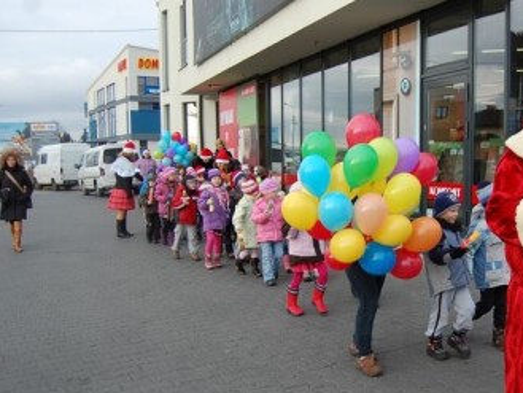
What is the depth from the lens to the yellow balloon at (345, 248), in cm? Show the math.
Edge pixels: (328, 246), (366, 246)
Physical size across the line of sight: about 27.4 cm
Size in pixels = 366 - 328 = 38 px
Focal length: about 730 px
Depth = focal length * physical size / size in pixels = 730 * 27.4 / 38 = 526.4 cm
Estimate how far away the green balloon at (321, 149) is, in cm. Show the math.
Edge pixels: (302, 141), (337, 151)
Physical size across the line of sight: about 27.8 cm
Size in pixels = sqrt((337 - 302)^2 + (151 - 141)^2) = 36 px
Depth = focal length * physical size / size in pixels = 730 * 27.8 / 36 = 563.7 cm
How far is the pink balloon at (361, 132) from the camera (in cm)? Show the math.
Edge pixels: (345, 134), (380, 125)
Physical size across the line of sight: about 27.6 cm
Size in pixels = sqrt((380 - 345)^2 + (134 - 125)^2) = 36 px
Depth = focal length * physical size / size in pixels = 730 * 27.6 / 36 = 559.7 cm
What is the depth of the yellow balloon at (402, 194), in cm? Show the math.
Edge pixels: (402, 172), (402, 215)
Physical size across the line of sight: about 31.5 cm
Size in pixels = 215 - 172 = 43 px
Depth = focal length * physical size / size in pixels = 730 * 31.5 / 43 = 534.8 cm
